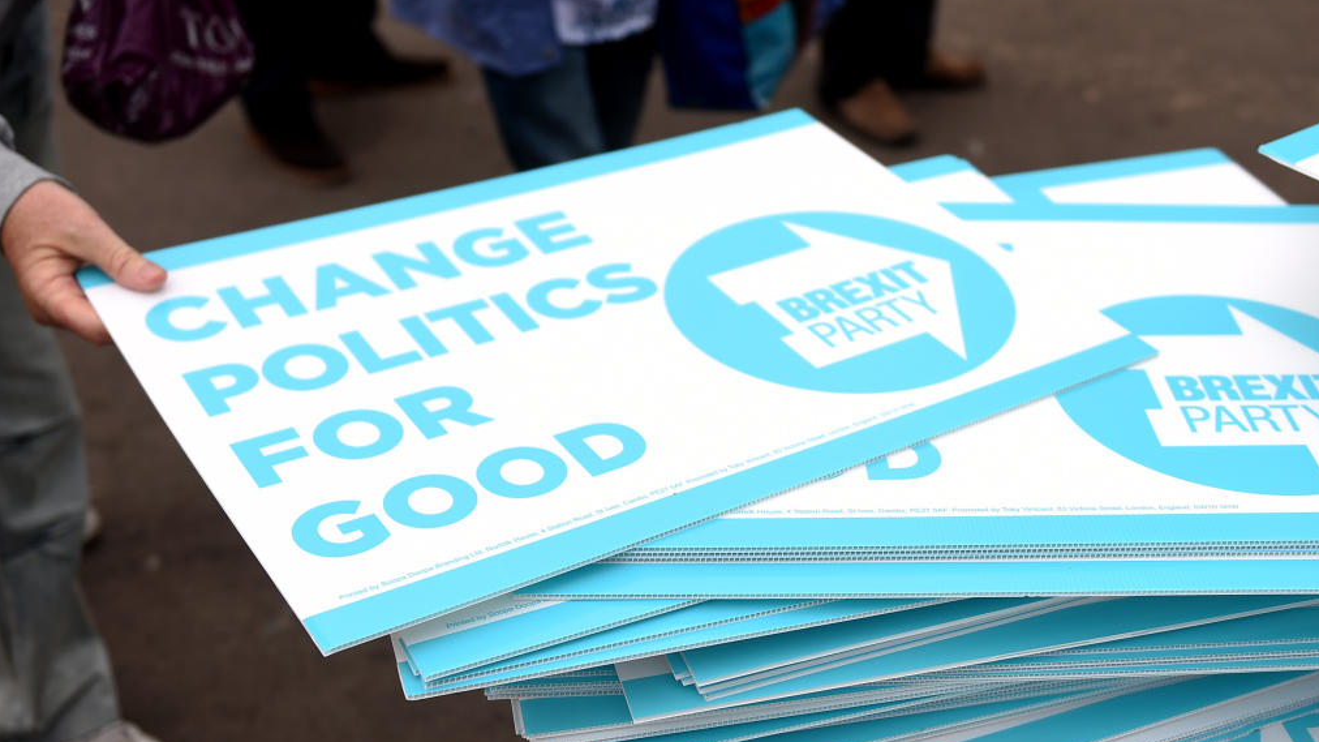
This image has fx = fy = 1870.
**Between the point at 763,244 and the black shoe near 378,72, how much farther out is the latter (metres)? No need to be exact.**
roughly 1.9 m

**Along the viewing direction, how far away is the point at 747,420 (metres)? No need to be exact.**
roughly 1.1 m

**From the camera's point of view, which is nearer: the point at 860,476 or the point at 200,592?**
the point at 860,476

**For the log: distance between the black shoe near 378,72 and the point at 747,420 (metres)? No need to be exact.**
roughly 2.1 m

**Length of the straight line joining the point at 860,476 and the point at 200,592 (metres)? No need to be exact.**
roughly 1.2 m

